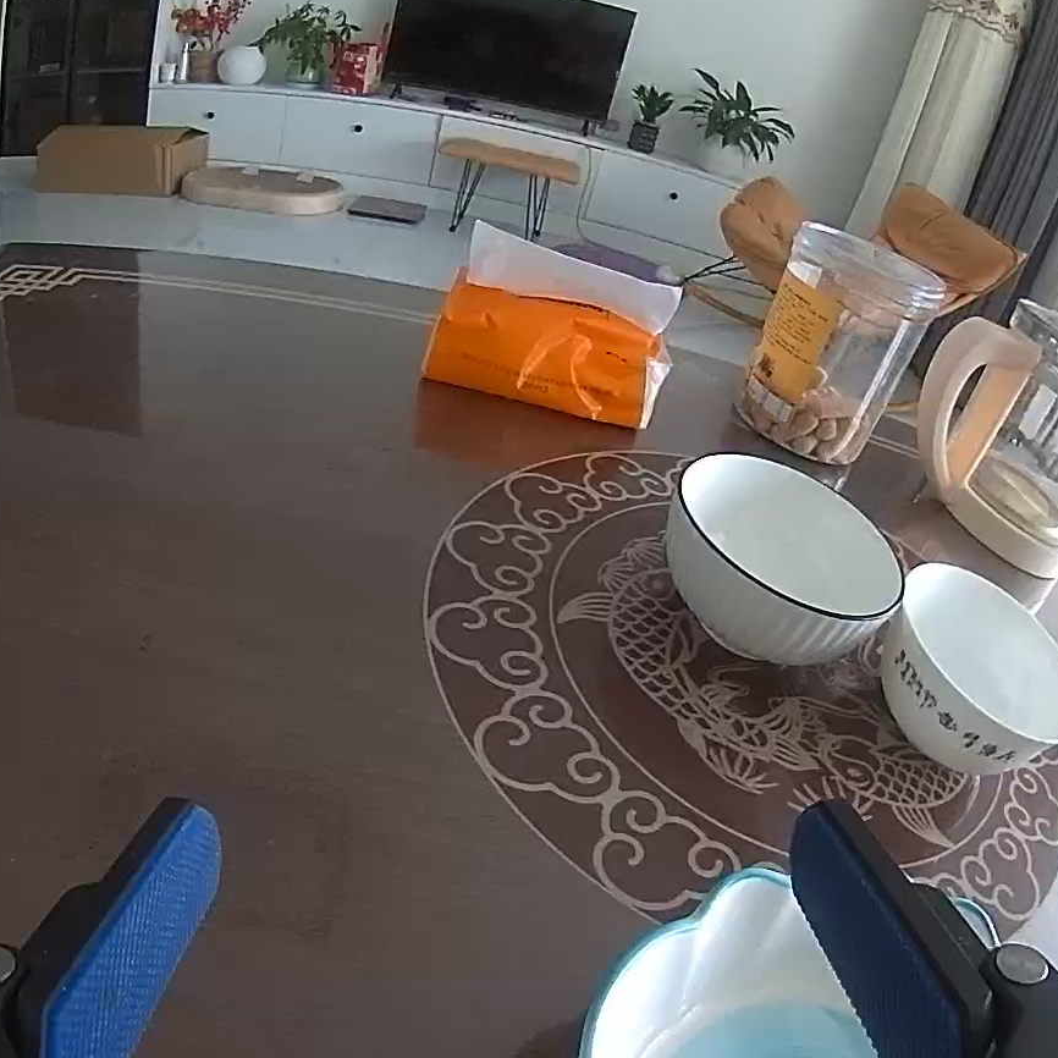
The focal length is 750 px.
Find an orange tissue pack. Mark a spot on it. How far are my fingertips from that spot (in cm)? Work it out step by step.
Where the fingertips would meet: pixel (500, 795), depth ≈ 13.1 cm
Orange tissue pack: pixel (540, 329), depth ≈ 44.6 cm
Ahead = object depth - fingertip depth = 44.6 - 13.1 = 31.5 cm
Right of the fingertips ≈ 2.4 cm
Down from the fingertips ≈ -20.2 cm
Straight-line distance = sqrt(ahead^2 + right^2 + down^2) = sqrt(31.5^2 + 2.4^2 + (-20.2)^2) = 37.5 cm
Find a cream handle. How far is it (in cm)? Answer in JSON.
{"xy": [975, 345], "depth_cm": 42.9}
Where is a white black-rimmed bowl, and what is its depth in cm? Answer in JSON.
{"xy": [737, 505], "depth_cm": 35.6}
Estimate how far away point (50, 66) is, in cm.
213.3
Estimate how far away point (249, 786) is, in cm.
23.9
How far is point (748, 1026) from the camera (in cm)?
19.9
